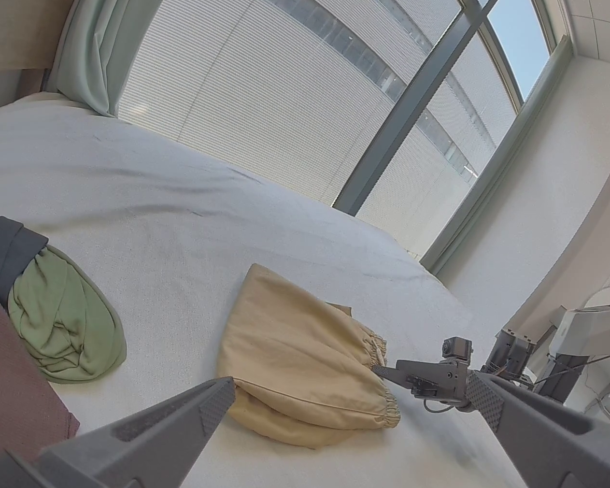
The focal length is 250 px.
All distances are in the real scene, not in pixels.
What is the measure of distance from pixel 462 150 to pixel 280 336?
80.11 inches

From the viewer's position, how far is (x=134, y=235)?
0.361 m

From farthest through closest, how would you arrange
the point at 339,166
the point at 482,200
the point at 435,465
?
the point at 482,200 → the point at 339,166 → the point at 435,465

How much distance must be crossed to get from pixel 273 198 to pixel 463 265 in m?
1.692

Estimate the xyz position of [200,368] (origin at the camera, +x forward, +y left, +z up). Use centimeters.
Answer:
(24.7, 11.6, -13.1)

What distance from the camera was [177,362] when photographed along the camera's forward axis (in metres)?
0.240

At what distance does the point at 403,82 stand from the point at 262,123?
88.0 cm

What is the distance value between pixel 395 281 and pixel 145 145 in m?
0.944

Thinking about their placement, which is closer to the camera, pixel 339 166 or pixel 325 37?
pixel 325 37

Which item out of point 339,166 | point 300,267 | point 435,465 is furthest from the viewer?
point 339,166

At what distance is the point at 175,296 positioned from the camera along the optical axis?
31.2 centimetres

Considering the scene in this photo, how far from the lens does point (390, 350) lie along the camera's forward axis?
17.37 inches

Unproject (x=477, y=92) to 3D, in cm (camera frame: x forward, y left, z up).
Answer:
(142.0, -123.1, 116.4)

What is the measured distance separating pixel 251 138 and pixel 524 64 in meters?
2.320

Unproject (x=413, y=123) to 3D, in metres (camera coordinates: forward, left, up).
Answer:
(1.286, -0.605, 0.708)

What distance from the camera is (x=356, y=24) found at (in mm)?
1020

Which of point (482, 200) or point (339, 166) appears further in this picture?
point (482, 200)

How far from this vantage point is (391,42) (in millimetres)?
1121

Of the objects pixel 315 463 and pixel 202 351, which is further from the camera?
pixel 202 351

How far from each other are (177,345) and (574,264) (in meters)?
2.841

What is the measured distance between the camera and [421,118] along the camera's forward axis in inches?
54.52

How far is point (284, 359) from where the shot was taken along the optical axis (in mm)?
259

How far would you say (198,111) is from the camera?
1027 millimetres
